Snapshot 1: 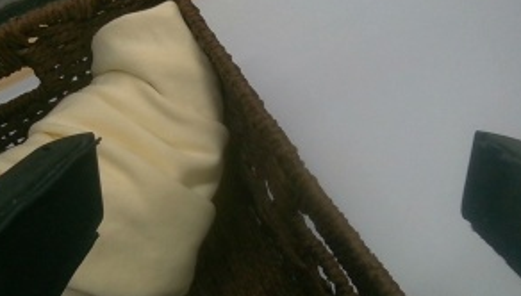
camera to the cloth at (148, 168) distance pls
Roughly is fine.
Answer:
approx. 182 mm
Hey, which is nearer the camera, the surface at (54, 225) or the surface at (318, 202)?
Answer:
the surface at (54, 225)
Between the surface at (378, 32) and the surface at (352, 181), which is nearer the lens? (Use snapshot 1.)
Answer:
the surface at (352, 181)
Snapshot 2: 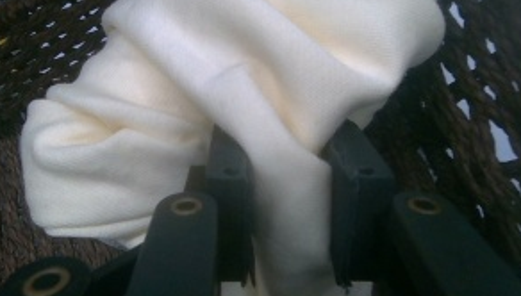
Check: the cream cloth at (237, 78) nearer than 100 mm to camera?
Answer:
yes
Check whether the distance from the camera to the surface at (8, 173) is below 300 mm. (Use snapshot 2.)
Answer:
yes
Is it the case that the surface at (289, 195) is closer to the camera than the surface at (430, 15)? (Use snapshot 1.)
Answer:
yes
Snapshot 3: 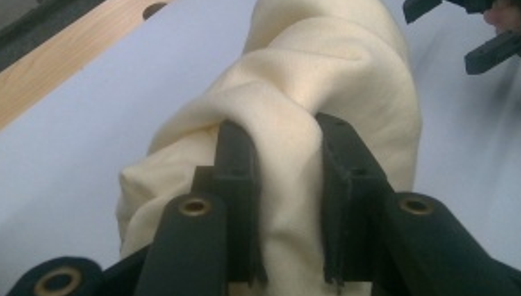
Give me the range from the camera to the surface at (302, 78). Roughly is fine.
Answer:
approx. 106 mm
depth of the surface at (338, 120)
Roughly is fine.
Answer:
approx. 103 mm
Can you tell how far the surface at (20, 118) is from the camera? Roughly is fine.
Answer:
approx. 413 mm
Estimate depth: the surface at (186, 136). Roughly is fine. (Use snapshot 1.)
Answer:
approx. 196 mm
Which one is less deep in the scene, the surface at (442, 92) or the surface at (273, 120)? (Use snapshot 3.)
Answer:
the surface at (273, 120)
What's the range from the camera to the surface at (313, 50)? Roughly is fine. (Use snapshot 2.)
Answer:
approx. 83 mm
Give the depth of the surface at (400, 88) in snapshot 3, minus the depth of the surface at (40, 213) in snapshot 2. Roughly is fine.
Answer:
25 mm
